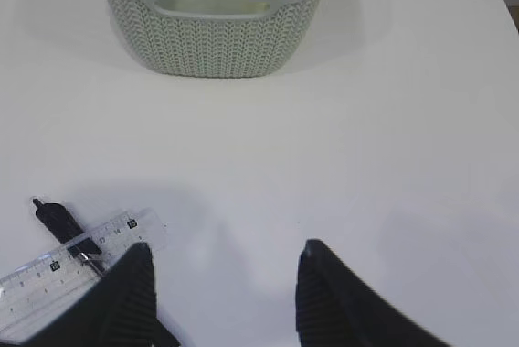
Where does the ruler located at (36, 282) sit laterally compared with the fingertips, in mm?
left by 107 mm
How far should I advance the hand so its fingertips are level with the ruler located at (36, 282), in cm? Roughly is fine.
11 cm
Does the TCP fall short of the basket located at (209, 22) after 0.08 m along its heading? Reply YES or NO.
YES
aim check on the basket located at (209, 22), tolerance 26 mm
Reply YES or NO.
NO
